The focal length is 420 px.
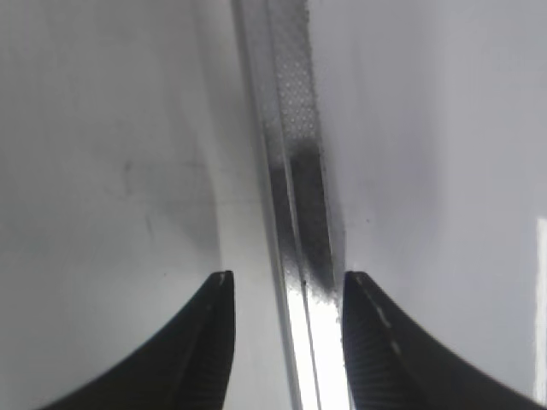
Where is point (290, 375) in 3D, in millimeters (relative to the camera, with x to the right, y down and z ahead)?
(6, 64, 148)

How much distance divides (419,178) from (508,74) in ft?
0.127

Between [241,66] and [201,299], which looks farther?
[241,66]

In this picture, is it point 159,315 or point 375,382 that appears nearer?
point 375,382

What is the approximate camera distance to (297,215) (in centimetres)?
13.0

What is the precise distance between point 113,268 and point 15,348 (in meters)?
0.043

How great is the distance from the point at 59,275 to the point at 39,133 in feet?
0.145

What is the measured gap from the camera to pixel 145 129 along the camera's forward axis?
123 mm

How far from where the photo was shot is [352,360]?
0.106 meters

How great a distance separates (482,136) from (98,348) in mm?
138

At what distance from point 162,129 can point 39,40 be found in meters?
0.040

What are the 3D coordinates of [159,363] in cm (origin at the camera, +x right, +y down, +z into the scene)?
(-2.0, 3.0, 7.5)

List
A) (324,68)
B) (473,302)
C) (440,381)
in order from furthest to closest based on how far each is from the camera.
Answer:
(473,302)
(324,68)
(440,381)

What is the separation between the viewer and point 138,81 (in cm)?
12.0

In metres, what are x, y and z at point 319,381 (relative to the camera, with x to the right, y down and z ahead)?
(0.016, 0.065, 0.145)

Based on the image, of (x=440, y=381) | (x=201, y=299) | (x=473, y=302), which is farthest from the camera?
(x=473, y=302)

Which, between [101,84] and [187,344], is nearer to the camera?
[187,344]

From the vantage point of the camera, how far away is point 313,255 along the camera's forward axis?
5.26 inches

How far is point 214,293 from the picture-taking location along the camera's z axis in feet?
0.334

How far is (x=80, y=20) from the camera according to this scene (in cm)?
11.6

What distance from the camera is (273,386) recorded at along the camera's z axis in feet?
0.487

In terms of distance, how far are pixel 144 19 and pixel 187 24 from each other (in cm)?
1.2

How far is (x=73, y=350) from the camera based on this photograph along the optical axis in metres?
0.139
